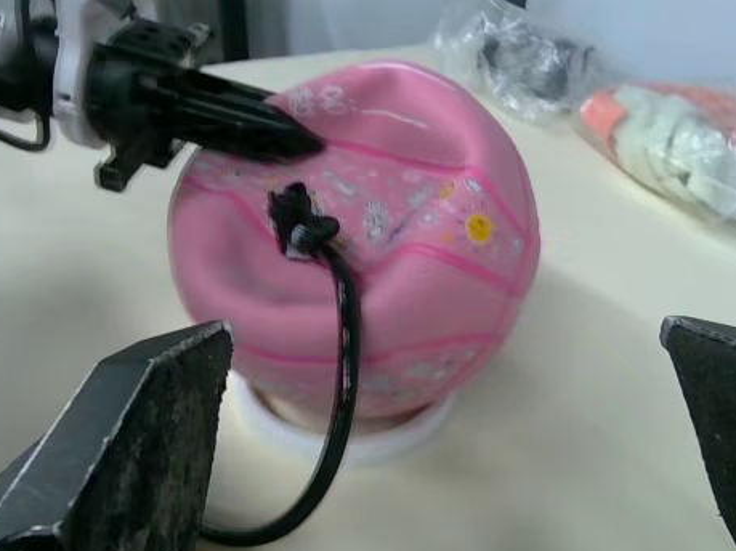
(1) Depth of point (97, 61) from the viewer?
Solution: 27.3 centimetres
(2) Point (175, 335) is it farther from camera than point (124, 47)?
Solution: nope
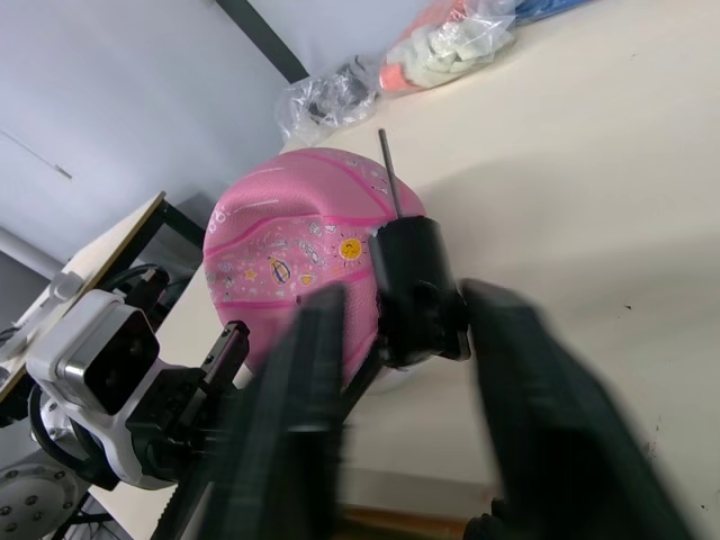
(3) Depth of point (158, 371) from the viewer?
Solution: 22.9 centimetres
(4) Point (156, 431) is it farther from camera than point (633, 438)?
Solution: yep
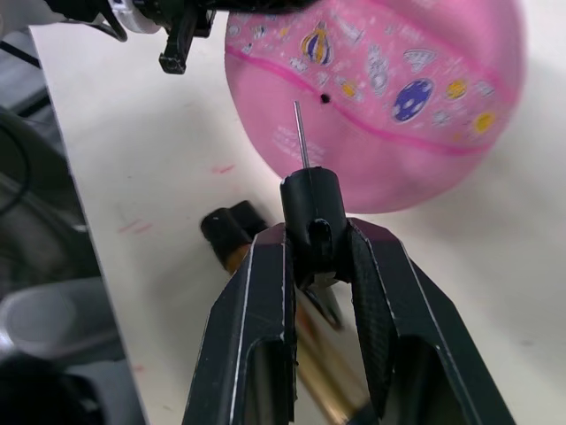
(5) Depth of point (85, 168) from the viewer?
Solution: 33.6 centimetres
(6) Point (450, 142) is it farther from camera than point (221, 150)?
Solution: nope
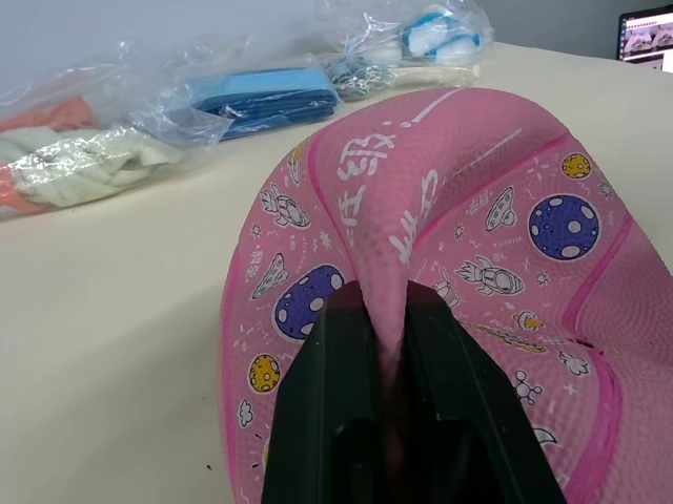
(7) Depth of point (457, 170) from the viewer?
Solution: 11.3 centimetres
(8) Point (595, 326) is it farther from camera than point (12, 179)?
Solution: nope
